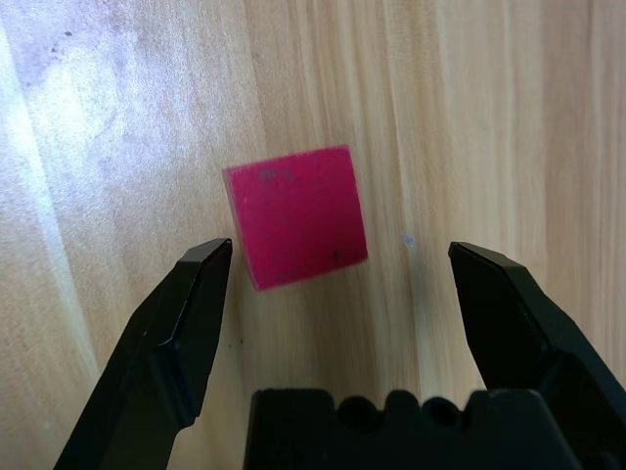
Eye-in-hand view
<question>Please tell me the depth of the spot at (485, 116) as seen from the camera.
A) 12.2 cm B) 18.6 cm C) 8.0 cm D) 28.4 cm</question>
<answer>B) 18.6 cm</answer>
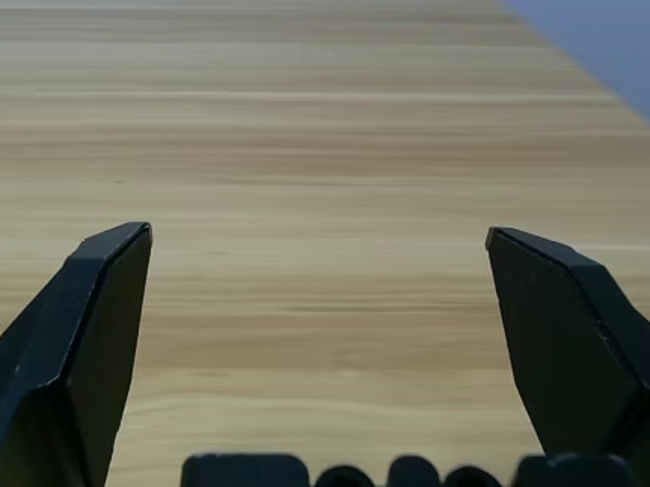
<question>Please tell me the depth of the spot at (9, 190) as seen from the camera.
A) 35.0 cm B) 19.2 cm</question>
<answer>A) 35.0 cm</answer>
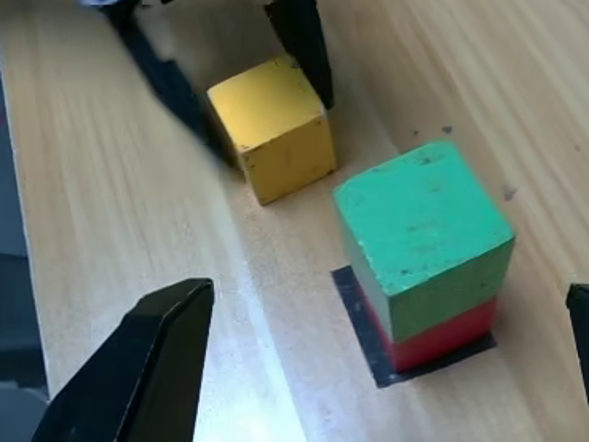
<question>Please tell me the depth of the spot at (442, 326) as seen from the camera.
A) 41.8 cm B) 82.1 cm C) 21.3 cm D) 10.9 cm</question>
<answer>C) 21.3 cm</answer>
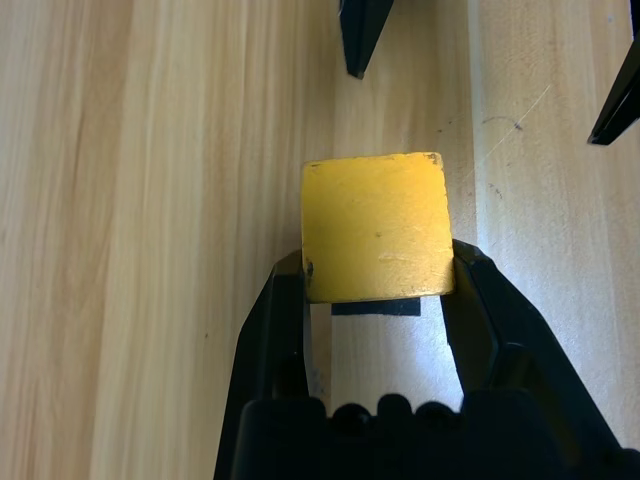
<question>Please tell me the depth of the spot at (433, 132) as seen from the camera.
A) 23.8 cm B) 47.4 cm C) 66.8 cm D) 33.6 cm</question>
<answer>A) 23.8 cm</answer>
